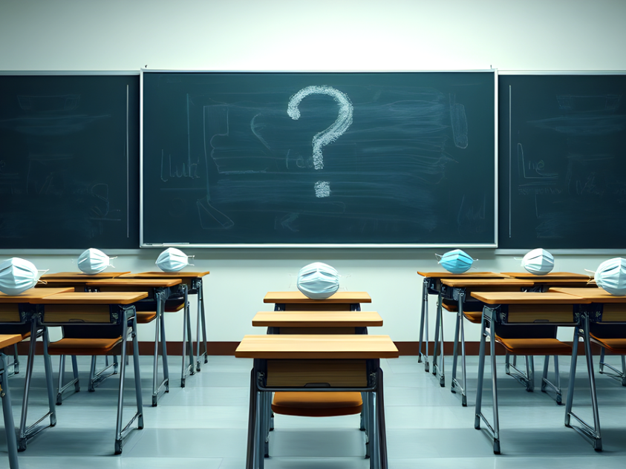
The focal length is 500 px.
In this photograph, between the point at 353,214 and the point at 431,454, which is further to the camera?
the point at 353,214

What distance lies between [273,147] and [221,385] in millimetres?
2128

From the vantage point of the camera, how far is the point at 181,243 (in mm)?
4511

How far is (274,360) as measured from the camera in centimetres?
164

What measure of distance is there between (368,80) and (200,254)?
2215mm

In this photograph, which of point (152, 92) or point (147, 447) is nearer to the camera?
point (147, 447)

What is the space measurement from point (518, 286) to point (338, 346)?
2100mm

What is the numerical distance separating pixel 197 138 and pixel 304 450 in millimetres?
3009

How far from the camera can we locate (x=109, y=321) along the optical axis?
2.53 meters

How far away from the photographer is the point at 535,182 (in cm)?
453

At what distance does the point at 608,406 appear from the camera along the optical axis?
3130mm

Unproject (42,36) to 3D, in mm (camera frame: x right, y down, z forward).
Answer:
(-2504, -1834, 4592)

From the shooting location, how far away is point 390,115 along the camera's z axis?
452 cm

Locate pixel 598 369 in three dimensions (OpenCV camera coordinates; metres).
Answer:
(2.33, 1.10, 4.05)

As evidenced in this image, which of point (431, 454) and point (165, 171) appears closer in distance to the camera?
point (431, 454)

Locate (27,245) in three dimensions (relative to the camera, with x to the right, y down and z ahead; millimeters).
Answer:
(-2608, 98, 4533)

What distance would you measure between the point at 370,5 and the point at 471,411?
11.7ft

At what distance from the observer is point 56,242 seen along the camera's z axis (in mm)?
4530

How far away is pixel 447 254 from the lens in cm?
402

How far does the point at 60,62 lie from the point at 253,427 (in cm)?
426

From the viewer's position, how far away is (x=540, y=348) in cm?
273
